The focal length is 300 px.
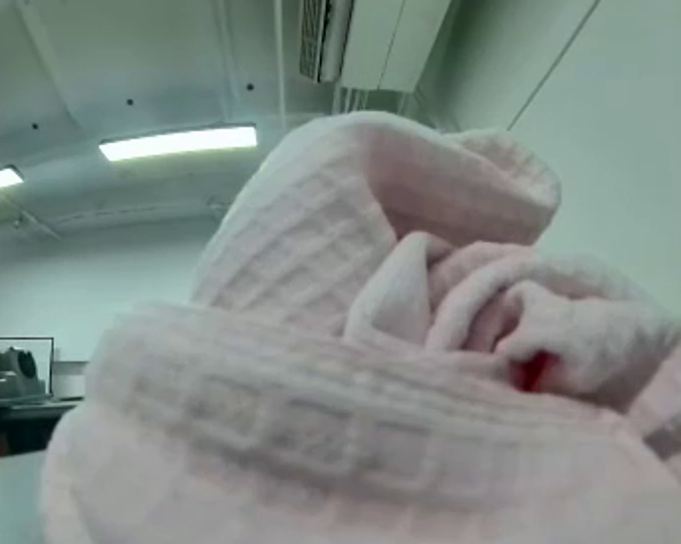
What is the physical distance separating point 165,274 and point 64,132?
1.837m

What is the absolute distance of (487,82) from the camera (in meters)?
1.447

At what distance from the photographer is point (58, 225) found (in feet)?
9.385

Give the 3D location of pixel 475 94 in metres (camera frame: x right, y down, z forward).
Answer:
(0.822, -1.069, 1.579)

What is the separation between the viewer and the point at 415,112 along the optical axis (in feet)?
7.506

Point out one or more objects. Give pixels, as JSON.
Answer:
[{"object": "pink cloth", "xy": [423, 431]}]

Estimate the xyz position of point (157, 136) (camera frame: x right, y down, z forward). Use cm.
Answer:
(-132.2, -99.6, 185.7)

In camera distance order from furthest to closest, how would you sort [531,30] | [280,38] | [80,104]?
[80,104], [280,38], [531,30]

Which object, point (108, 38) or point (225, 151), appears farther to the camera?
point (225, 151)

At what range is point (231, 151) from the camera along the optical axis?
2.798 meters

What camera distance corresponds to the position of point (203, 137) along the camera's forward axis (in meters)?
1.974

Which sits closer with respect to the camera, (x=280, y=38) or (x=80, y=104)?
(x=280, y=38)

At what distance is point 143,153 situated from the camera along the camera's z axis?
196.0cm

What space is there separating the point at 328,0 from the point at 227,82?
1275 millimetres

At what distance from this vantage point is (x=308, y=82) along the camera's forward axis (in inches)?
89.69

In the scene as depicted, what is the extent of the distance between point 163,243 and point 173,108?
5.192 feet

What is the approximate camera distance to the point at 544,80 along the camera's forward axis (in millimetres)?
1054

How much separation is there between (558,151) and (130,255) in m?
3.979
